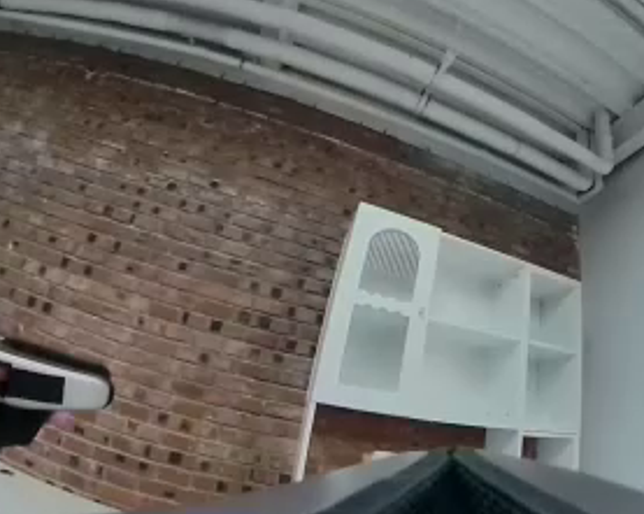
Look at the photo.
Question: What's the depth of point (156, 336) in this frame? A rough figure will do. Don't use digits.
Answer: four feet

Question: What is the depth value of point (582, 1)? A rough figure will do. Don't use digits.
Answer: four feet

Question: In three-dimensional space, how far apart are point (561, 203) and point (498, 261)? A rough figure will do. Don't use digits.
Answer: three feet

